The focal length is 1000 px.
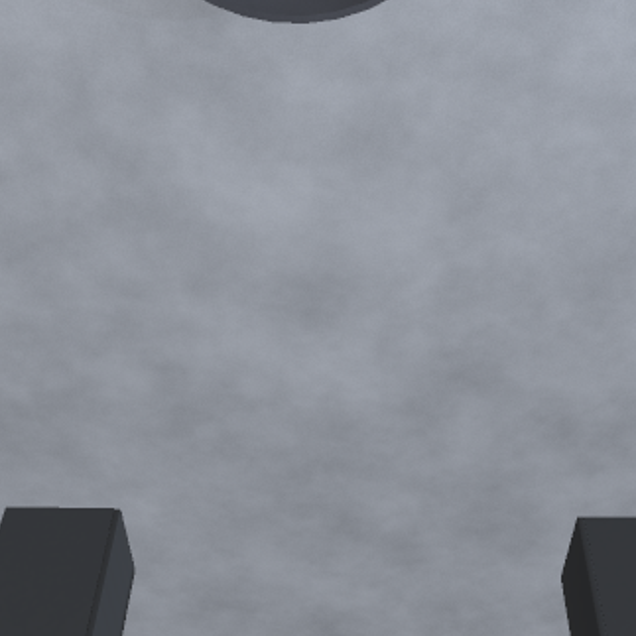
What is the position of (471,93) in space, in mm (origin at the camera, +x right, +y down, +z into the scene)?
(65, -95, 428)

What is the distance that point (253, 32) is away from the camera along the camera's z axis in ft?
1.35

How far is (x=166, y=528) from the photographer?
63.8 centimetres

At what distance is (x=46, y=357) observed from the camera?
0.54m

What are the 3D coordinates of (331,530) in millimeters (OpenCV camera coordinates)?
(9, 136, 637)

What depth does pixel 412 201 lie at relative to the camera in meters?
0.47

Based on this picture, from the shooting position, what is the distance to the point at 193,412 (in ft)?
1.85

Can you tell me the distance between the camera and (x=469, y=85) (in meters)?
0.42

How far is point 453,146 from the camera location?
0.45m

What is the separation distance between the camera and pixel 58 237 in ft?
1.59

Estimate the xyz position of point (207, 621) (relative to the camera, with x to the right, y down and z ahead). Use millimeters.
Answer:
(-79, 216, 711)

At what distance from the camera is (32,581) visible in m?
0.12
